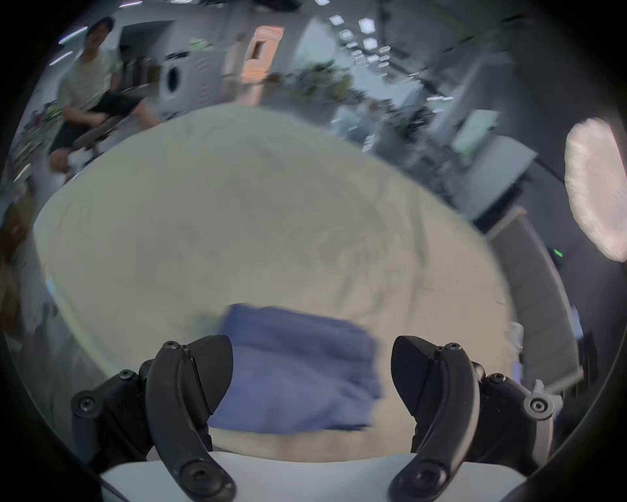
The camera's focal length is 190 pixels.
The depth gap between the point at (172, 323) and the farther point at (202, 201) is 131 millimeters.
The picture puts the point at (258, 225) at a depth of 351 millimeters.
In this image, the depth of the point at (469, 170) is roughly 2564 millimeters.
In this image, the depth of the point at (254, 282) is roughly 285 millimeters.
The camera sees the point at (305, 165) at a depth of 556 millimeters.
